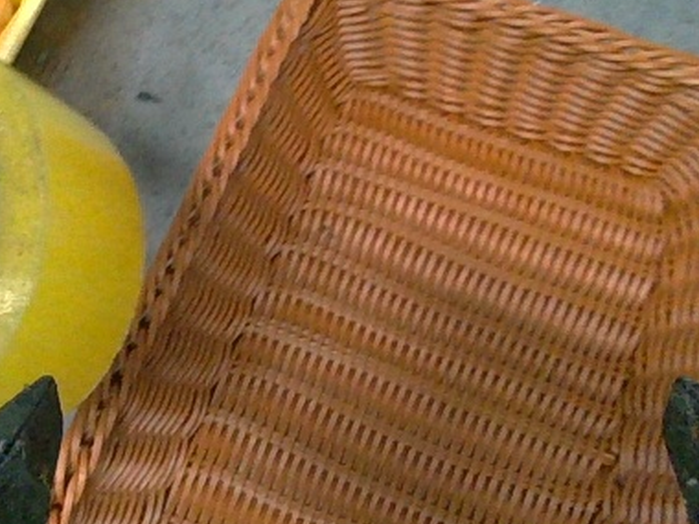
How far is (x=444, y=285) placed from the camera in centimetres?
34.4

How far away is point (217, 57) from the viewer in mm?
384

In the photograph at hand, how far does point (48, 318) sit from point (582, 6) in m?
0.355

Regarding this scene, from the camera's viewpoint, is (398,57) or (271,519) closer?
(271,519)

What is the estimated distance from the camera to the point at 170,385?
0.959 feet

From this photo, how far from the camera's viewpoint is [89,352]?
18.8 centimetres

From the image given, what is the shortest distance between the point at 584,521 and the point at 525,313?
3.56 inches

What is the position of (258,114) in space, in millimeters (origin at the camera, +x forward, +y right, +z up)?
(305, -39, 62)

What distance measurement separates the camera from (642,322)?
0.347m

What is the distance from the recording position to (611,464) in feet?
1.067

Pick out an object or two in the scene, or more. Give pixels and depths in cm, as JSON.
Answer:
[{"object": "empty brown basket", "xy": [435, 298], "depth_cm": 34.2}, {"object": "tape", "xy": [48, 243], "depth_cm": 16.4}]

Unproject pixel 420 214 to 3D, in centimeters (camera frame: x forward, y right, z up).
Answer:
(35.4, 3.3, 2.3)

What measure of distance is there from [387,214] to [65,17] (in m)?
0.209

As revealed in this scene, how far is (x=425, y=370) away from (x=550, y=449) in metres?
0.062

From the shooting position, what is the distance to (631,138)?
361mm

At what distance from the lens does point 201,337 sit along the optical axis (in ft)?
1.000

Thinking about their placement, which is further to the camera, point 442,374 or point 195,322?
point 442,374

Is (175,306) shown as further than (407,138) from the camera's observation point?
No
